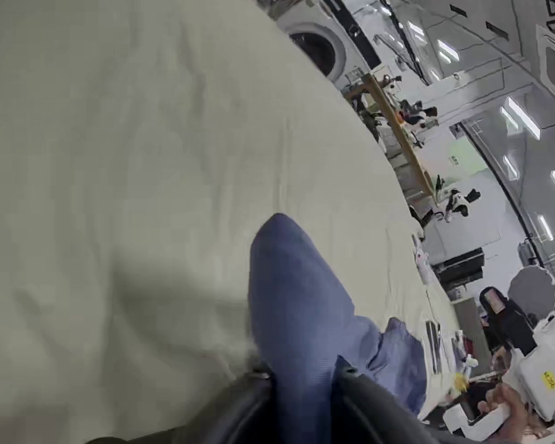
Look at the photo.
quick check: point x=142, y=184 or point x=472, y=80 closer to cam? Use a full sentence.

Looking at point x=142, y=184 and point x=472, y=80, what sits nearer the lens is point x=142, y=184.

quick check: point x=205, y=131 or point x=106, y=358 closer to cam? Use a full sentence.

Looking at point x=205, y=131 and point x=106, y=358, what sits nearer the lens is point x=106, y=358.

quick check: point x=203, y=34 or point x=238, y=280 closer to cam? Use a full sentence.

Looking at point x=203, y=34 and point x=238, y=280, what sits nearer the lens is point x=238, y=280.

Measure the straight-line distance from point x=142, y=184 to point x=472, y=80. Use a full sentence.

Point x=142, y=184 and point x=472, y=80 are 782.3 cm apart.

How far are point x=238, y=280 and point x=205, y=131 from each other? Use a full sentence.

Between point x=238, y=280 and point x=205, y=131, the distance is 13.6 cm.

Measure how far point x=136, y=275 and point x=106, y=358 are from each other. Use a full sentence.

The segment joining point x=136, y=275 and point x=106, y=358 has a length of 4.8 cm.

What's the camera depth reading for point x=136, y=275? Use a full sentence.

The camera sees point x=136, y=275 at a depth of 13.0 cm.

